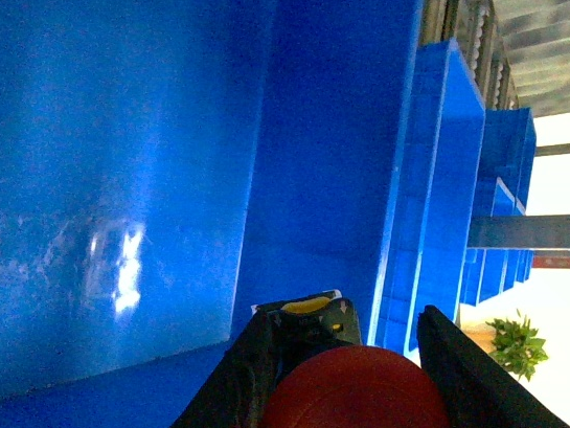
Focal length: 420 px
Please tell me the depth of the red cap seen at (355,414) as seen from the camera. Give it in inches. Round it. I'd estimate 3 inches.
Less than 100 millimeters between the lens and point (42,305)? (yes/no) No.
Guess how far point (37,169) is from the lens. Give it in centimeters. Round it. It's about 29 centimeters away.
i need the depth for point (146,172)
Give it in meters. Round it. Roughly 0.37 meters from the viewpoint.
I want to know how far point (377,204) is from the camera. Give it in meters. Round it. Point (377,204) sits about 0.42 meters away.
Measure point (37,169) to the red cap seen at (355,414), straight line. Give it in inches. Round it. They're about 11 inches apart.
